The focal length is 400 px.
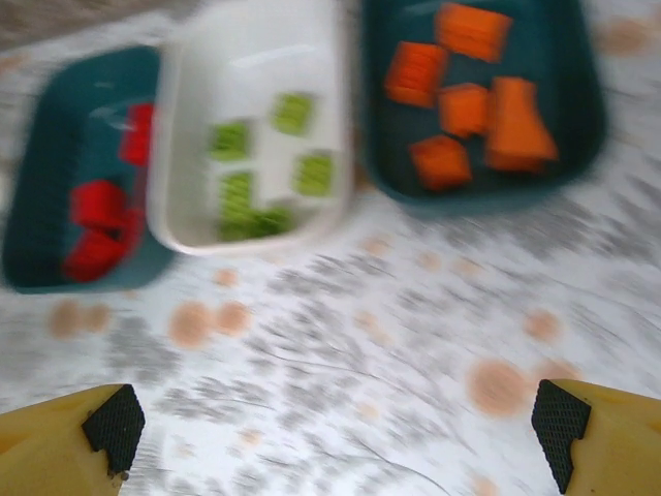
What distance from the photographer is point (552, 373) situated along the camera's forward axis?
0.28 m

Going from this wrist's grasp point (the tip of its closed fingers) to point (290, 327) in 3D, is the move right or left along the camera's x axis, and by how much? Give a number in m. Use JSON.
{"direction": "left", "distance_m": 0.037}

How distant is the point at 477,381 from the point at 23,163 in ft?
1.52

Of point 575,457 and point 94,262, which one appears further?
point 94,262

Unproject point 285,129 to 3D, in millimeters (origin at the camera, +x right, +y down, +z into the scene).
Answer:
(-45, -112, 382)

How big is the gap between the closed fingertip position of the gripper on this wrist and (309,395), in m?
0.24

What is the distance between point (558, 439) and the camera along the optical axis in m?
0.09

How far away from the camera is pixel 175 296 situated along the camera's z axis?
0.38 metres

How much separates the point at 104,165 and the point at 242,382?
291 millimetres

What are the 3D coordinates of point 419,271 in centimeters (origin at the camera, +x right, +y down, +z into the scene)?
(6.9, 1.9, 32.4)

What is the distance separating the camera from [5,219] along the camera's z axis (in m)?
0.37

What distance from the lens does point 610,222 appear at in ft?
0.97

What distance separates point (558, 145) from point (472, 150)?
0.06 m

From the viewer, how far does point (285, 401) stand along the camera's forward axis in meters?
0.32

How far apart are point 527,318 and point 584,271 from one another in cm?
5.4

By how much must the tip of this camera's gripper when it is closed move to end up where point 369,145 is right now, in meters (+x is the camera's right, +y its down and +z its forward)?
(0.025, -0.111, 0.204)

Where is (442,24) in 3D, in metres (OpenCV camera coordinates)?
(0.094, -0.192, 0.344)

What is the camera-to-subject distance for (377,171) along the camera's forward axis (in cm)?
29.7

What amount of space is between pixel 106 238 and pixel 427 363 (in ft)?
1.04

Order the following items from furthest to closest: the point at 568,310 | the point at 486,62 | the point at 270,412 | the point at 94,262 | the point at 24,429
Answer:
1. the point at 94,262
2. the point at 486,62
3. the point at 270,412
4. the point at 568,310
5. the point at 24,429

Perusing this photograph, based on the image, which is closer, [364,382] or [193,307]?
[364,382]

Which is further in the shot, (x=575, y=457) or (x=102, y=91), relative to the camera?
(x=102, y=91)

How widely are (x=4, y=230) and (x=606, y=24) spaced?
56.8 centimetres

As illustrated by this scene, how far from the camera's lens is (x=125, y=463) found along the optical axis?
8.7 centimetres

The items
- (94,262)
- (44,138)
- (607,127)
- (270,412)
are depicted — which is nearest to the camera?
(607,127)

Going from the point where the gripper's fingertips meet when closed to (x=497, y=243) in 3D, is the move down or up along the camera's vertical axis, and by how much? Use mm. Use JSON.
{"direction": "up", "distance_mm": 39}

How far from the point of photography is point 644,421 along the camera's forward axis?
0.07 m
